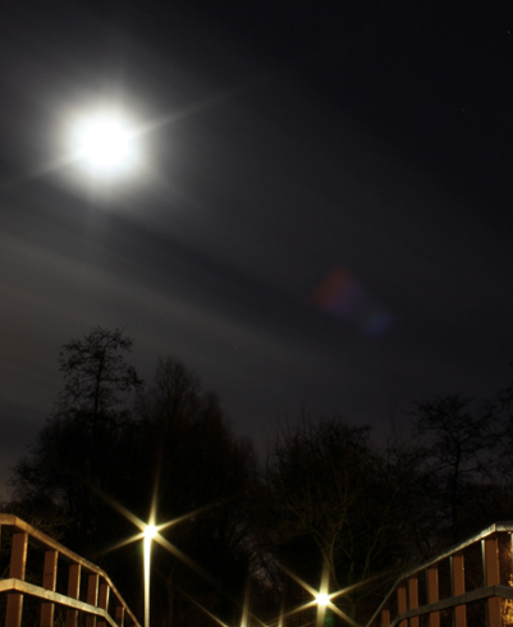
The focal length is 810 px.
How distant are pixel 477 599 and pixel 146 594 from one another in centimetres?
1822

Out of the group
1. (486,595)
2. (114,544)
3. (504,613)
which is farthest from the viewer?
(114,544)

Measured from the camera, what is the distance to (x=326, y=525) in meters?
27.7

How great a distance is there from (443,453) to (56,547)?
92.0ft

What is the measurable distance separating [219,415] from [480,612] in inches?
836

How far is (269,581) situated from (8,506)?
12458mm

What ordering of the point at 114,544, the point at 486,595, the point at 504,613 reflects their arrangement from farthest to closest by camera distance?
1. the point at 114,544
2. the point at 504,613
3. the point at 486,595

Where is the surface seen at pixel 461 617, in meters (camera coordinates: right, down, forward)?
(1.89, 2.80, 7.53)

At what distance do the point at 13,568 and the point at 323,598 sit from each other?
23.0 m

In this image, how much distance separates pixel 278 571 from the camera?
105 feet

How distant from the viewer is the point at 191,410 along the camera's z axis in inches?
1712

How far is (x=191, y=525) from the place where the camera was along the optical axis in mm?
40576

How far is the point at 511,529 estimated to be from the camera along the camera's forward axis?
226 inches

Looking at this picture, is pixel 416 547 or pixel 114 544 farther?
pixel 114 544

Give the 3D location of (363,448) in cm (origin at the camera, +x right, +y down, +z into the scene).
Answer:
(390, 491, 2948)

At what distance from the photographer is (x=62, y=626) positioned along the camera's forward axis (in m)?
19.8

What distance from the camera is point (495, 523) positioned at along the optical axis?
6164 millimetres

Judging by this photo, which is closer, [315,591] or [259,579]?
[315,591]

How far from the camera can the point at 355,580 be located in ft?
91.1

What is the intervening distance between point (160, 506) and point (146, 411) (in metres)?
5.25

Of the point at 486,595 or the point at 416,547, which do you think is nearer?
the point at 486,595

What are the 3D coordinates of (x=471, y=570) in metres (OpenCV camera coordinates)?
(7.40, 8.84, 28.07)

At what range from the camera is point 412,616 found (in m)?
9.79
